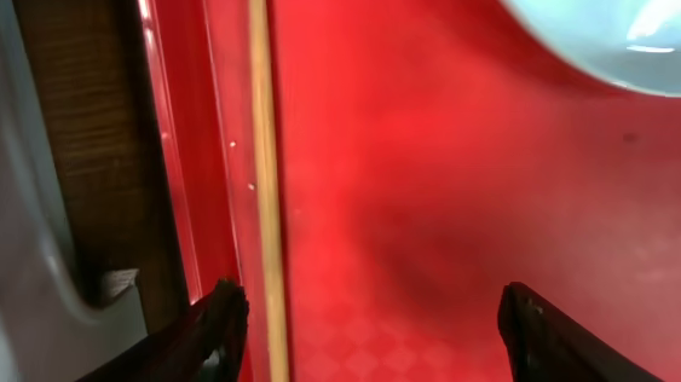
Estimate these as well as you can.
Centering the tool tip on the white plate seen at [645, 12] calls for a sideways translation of 97mm to the right.
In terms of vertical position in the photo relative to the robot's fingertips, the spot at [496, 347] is further down.
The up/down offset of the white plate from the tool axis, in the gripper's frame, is 60mm up.
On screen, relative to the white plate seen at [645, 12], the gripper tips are lower.
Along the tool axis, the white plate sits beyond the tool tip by 79mm.
